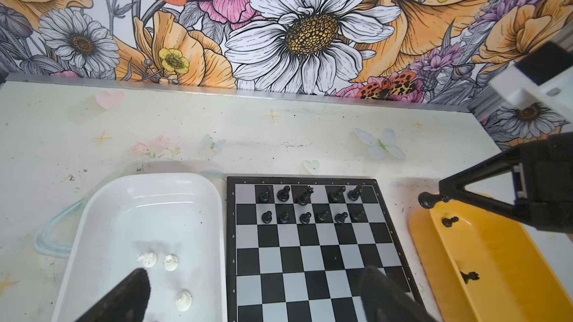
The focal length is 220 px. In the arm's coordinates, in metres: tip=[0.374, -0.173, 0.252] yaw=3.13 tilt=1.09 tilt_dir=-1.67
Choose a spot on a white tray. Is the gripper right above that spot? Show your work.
White tray: pixel (142, 189)
Going straight down, the gripper lands at: (227, 311)
Offset right in the image ≈ -0.131 m
Offset up in the image ≈ 0.135 m
Image right, in the arm's axes = (cos(yaw), sin(yaw)) = (cos(3.13), sin(3.13)) = (-1.000, 0.012)
Image up, in the arm's axes = (-sin(yaw), cos(yaw)) = (-0.012, -1.000)
Move = offset right × image right + offset up × image up = -0.131 × (-1.000, 0.012) + 0.135 × (-0.012, -1.000) = (0.129, -0.137) m
Target = tip + move = (0.374, -0.173) + (0.129, -0.137) = (0.503, -0.310) m
Distance to move = √(0.129² + (-0.137)²) = 0.188 m
Lined up (within 0.02 m)? 0.188 ≥ 0.02, so no
